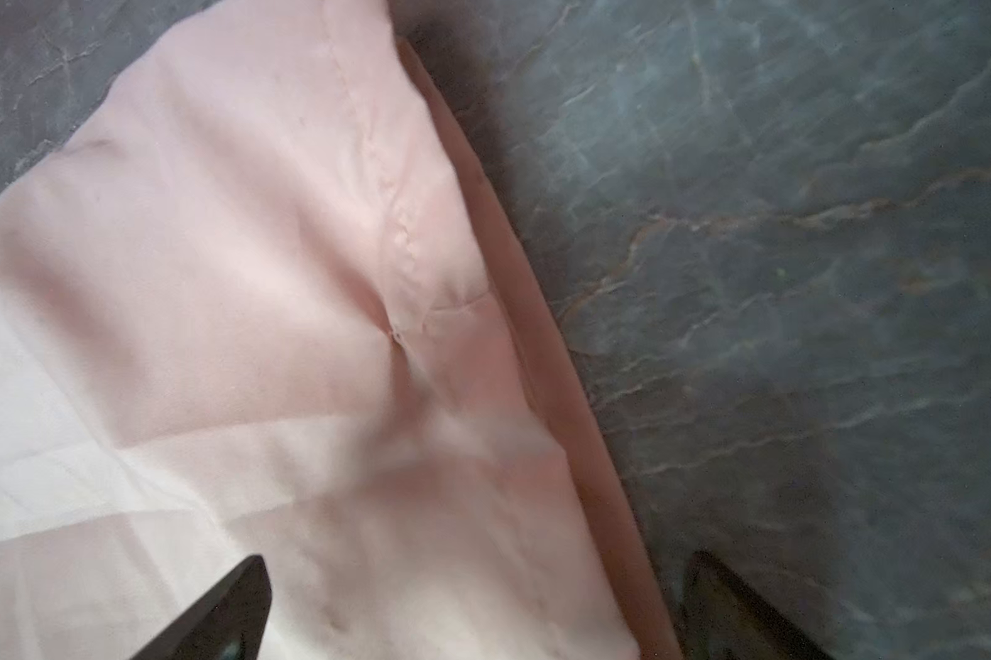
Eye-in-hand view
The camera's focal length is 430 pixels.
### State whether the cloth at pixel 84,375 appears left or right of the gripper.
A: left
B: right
A

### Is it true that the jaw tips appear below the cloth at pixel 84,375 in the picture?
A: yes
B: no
A

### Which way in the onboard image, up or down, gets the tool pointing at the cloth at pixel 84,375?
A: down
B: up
B

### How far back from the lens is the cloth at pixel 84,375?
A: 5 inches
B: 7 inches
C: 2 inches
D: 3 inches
A

